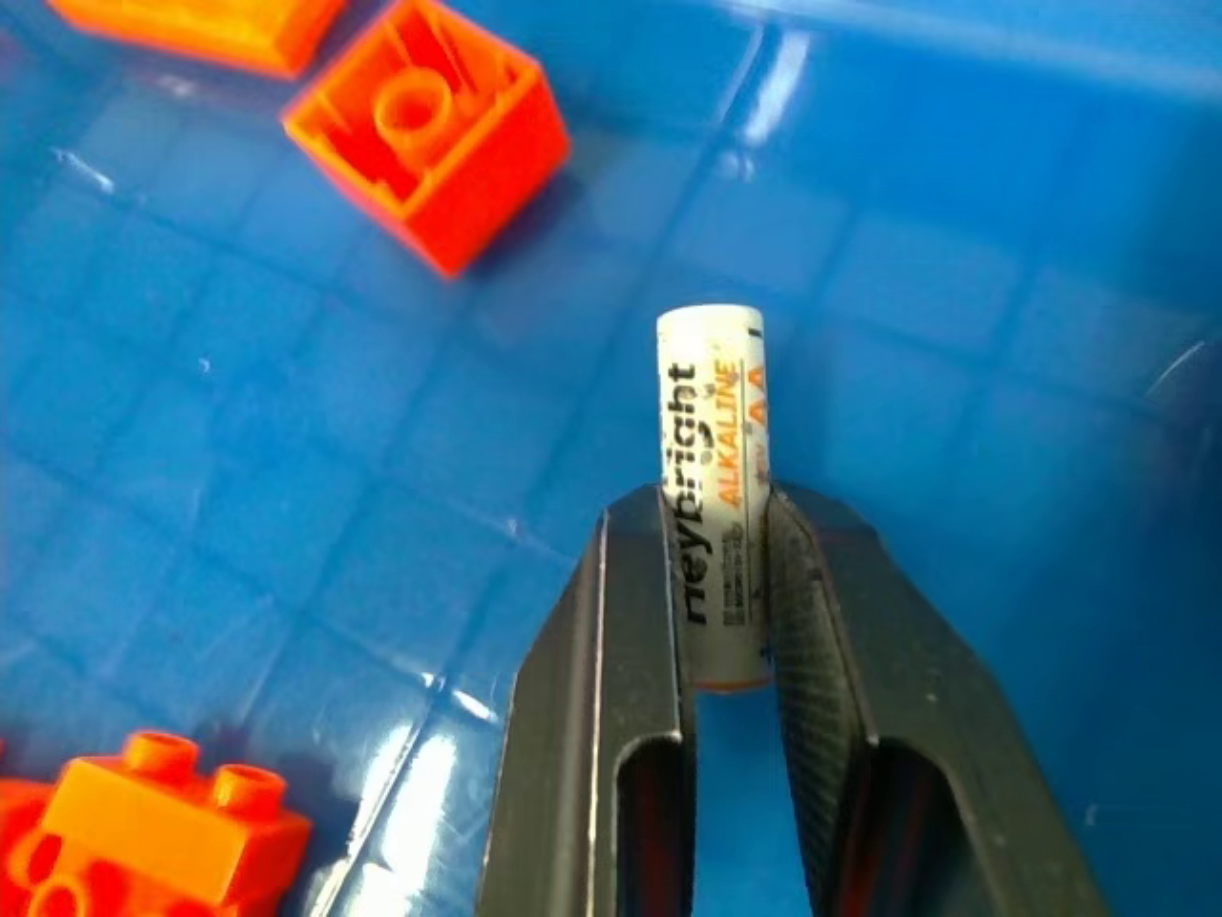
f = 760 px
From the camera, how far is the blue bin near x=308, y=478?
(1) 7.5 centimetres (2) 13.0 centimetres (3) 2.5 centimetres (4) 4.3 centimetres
(2) 13.0 centimetres
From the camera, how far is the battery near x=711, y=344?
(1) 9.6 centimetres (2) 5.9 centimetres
(1) 9.6 centimetres
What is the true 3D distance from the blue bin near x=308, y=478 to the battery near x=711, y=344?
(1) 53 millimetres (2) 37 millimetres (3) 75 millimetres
(3) 75 millimetres
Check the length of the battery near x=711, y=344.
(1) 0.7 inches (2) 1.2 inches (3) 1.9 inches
(3) 1.9 inches
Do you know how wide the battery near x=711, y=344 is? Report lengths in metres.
0.012 metres
